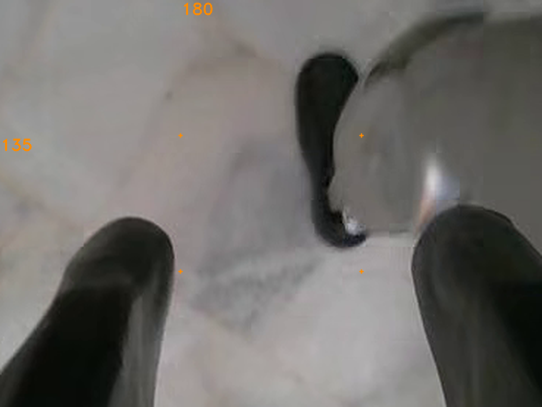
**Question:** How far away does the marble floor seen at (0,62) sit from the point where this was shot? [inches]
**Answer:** 22.0

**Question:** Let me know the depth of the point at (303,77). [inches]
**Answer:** 22.6

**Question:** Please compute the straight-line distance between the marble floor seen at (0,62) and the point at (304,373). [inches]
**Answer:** 17.2

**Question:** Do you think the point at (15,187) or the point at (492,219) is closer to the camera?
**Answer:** point at (492,219)

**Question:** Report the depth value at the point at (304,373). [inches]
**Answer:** 24.9

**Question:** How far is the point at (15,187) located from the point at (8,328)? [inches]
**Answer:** 6.1

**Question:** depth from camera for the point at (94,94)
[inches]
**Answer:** 22.4

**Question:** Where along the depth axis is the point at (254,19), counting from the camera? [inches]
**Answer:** 22.2

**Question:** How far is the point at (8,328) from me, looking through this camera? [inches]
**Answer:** 24.1

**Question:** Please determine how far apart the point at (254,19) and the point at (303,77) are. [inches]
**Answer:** 2.8

